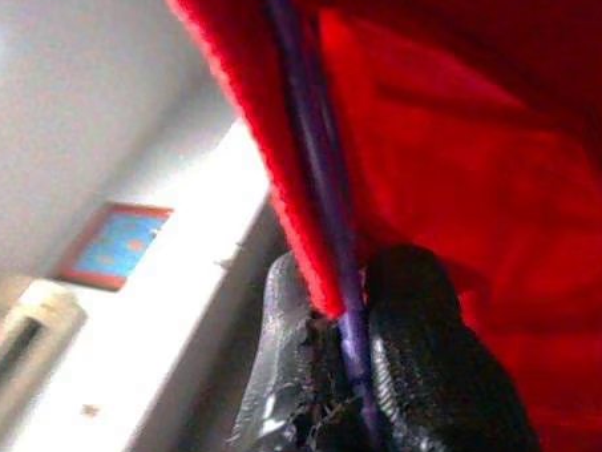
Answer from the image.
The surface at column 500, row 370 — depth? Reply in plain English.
Looking through the camera, the surface at column 500, row 370 is about 2.5 inches away.
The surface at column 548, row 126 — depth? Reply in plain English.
Looking through the camera, the surface at column 548, row 126 is about 5.2 inches away.
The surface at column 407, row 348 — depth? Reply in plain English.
Looking through the camera, the surface at column 407, row 348 is about 2.5 inches away.
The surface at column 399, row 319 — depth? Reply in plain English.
Looking through the camera, the surface at column 399, row 319 is about 2.7 inches away.
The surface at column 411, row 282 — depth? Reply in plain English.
Looking through the camera, the surface at column 411, row 282 is about 2.8 inches away.
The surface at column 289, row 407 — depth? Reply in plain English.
Looking through the camera, the surface at column 289, row 407 is about 2.4 inches away.
